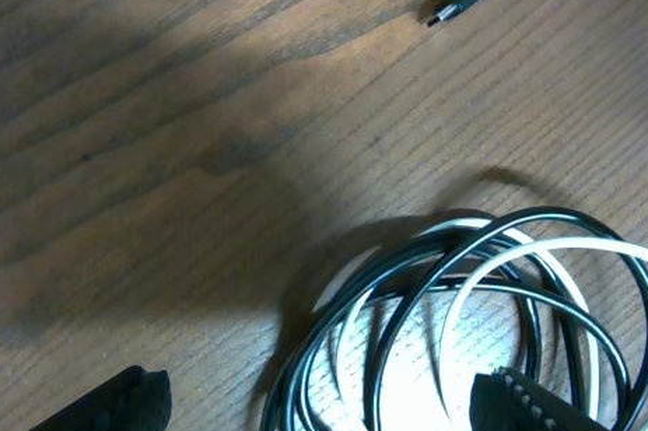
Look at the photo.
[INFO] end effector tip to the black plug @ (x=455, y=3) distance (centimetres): 12.6
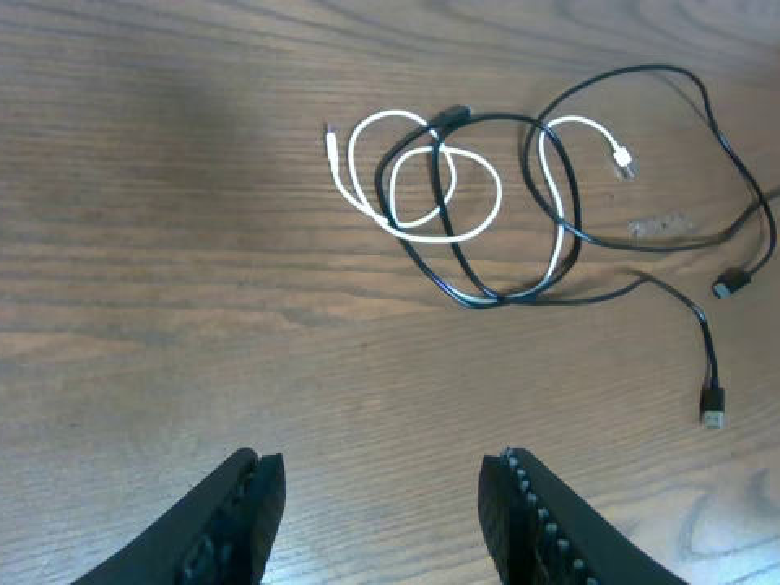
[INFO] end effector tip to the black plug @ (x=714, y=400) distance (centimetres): 44.8
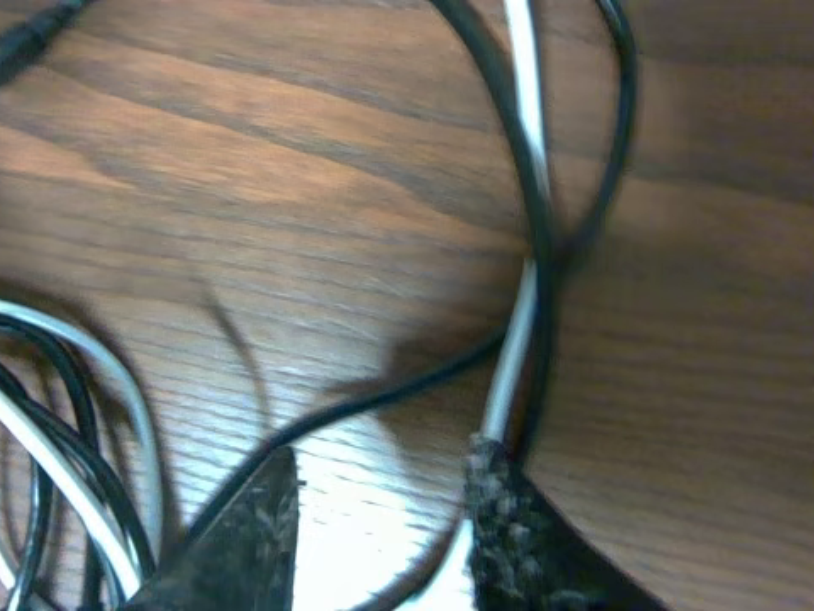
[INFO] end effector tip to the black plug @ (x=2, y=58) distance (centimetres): 15.2
